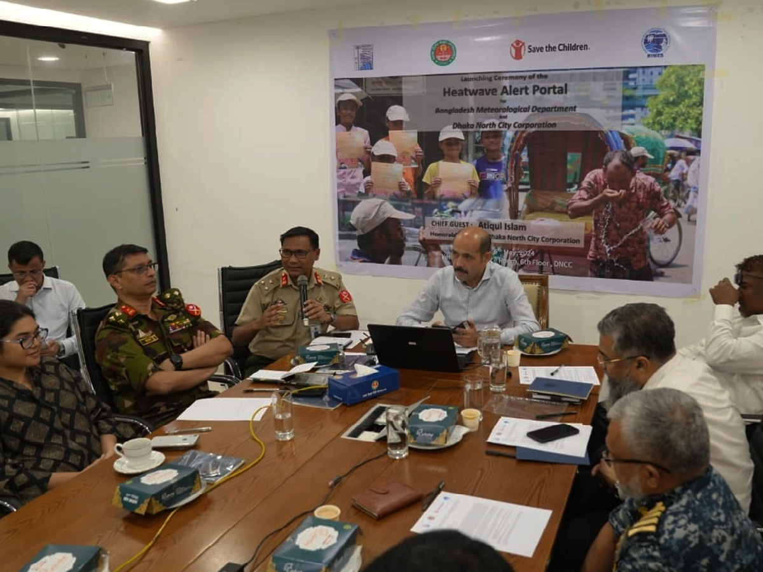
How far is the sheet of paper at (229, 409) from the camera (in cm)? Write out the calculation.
Edge pixels: (177, 418), (270, 398)
Physical span across the line of sight ≈ 37.4 cm
Span in pixels = √((270 - 177)² + (418 - 398)²) = 95 px
Focal length ≈ 690 px
Depth = focal length × physical span / span in pixels = 690 × 37.4 / 95 = 271.6 cm
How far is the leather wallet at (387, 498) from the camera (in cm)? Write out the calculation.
Edge pixels: (351, 504), (423, 494)
Physical span across the line of sight ≈ 19.6 cm
Span in pixels = √((423 - 351)² + (504 - 494)²) = 73 px
Depth = focal length × physical span / span in pixels = 690 × 19.6 / 73 = 185.3 cm
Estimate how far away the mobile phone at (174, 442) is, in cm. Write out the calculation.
Edge pixels: (151, 442), (198, 440)
Physical span across the line of sight ≈ 16.0 cm
Span in pixels = √((198 - 151)² + (442 - 440)²) = 47 px
Depth = focal length × physical span / span in pixels = 690 × 16.0 / 47 = 234.9 cm
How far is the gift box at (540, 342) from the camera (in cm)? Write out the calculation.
Edge pixels: (518, 349), (569, 337)
Physical span across the line of sight ≈ 25.0 cm
Span in pixels = √((569 - 518)² + (349 - 337)²) = 52 px
Depth = focal length × physical span / span in pixels = 690 × 25.0 / 52 = 331.7 cm
